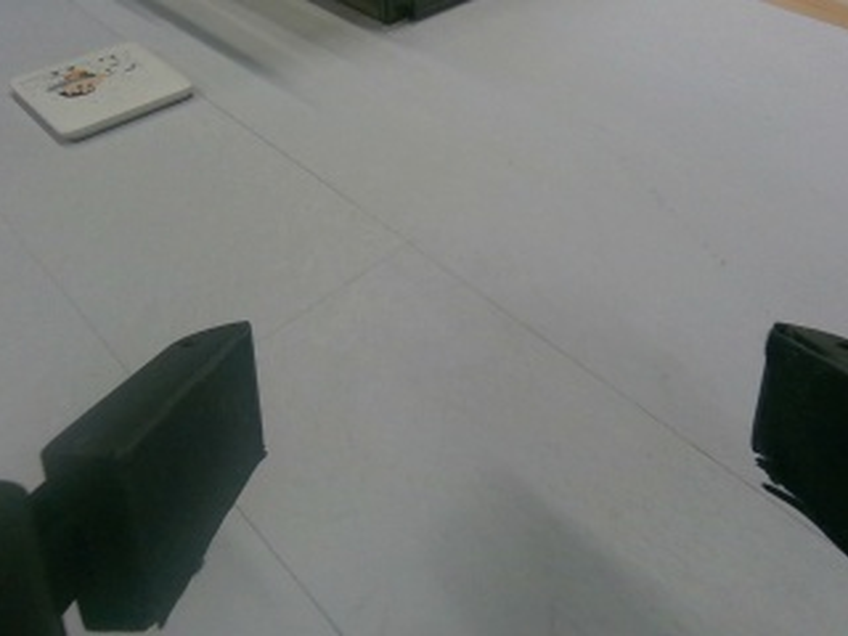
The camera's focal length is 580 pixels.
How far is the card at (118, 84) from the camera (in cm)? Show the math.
Real span ≈ 5.9 cm
Endpoints: (33, 113), (174, 66)
Apparent span = √((174 - 33)² + (113 - 66)²) = 149 px
Distance from the camera = focal length · real span / apparent span = 580 · 5.9 / 149 = 23.0 cm
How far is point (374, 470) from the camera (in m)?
0.145
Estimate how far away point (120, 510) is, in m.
0.060
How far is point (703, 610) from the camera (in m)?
0.126
